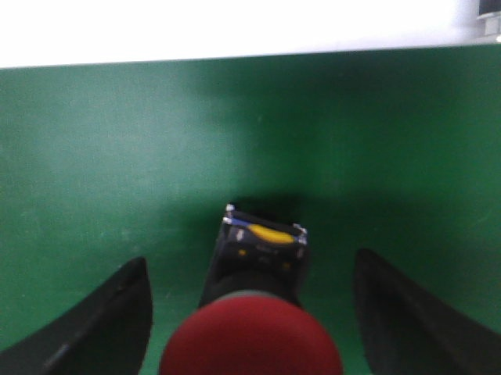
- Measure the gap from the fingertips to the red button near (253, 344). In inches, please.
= 1.5
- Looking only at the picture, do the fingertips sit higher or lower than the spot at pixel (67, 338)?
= higher
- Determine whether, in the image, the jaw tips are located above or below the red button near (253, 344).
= above
